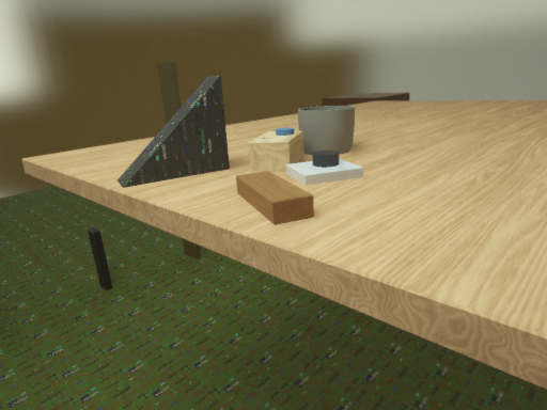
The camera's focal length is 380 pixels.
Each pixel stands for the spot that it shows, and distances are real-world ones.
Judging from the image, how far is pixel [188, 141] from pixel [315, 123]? 19cm
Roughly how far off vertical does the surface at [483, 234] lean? 90 deg
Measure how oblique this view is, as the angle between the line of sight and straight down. 72 deg
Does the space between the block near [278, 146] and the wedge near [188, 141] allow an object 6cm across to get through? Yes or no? no
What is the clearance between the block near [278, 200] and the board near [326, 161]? 4cm
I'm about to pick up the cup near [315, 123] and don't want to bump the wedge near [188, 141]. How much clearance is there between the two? 13cm
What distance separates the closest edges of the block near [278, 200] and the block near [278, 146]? 8cm
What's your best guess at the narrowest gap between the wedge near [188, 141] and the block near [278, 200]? 12cm
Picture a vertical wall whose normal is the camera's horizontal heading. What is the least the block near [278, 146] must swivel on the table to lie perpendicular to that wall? 16 deg
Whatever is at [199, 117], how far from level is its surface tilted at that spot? 90 deg
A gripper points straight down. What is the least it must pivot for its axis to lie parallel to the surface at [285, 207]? 0 deg
